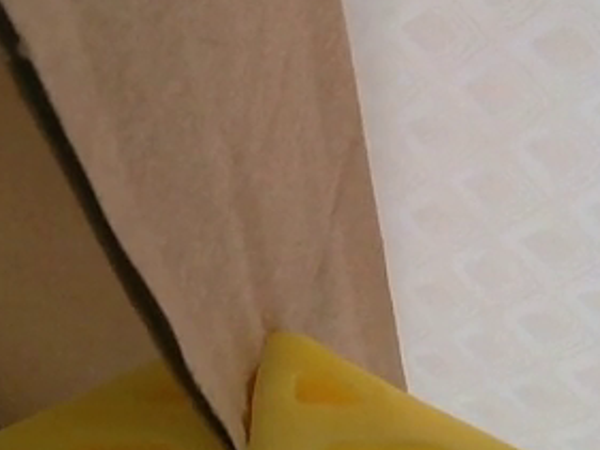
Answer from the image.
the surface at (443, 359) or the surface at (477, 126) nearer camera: surface at (477, 126)
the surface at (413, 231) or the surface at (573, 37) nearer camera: surface at (573, 37)
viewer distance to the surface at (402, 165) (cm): 52.0
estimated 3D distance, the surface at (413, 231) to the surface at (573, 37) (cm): 17.2
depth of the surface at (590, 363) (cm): 54.0
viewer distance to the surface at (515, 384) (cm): 58.3
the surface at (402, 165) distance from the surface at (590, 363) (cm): 16.9
